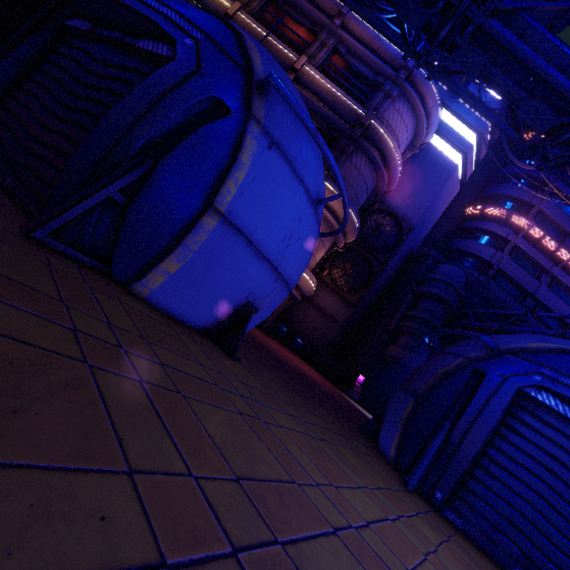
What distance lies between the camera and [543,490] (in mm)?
6535

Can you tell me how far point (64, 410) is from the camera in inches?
62.5

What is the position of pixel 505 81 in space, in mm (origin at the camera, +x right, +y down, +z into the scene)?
(6611, -6154, 9820)

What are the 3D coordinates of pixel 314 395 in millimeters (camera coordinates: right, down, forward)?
(852, 3206, 9749)

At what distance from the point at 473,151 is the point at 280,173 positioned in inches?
1264

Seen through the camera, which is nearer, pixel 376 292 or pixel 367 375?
pixel 367 375

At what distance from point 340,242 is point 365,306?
31.6ft

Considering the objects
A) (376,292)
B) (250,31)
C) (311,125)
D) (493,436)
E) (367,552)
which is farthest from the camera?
(376,292)

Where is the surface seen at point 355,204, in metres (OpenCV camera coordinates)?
(4.50, -5.23, 20.97)

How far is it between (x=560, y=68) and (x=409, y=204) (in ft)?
65.3

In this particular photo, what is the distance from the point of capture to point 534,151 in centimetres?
1109

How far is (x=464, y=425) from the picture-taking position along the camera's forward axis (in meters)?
7.09

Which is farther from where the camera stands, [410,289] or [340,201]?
[410,289]

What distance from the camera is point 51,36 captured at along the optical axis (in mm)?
6151

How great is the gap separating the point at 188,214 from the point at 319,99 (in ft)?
58.4

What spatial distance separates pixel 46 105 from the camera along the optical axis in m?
5.44

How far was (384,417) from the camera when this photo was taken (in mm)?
9796

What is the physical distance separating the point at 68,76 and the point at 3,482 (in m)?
6.97

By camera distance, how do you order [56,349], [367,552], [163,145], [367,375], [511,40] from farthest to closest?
[367,375] → [511,40] → [163,145] → [367,552] → [56,349]

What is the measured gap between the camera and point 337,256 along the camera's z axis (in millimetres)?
27163

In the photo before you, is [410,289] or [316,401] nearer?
[316,401]

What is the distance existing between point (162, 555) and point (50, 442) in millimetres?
644

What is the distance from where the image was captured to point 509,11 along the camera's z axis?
8.74 meters
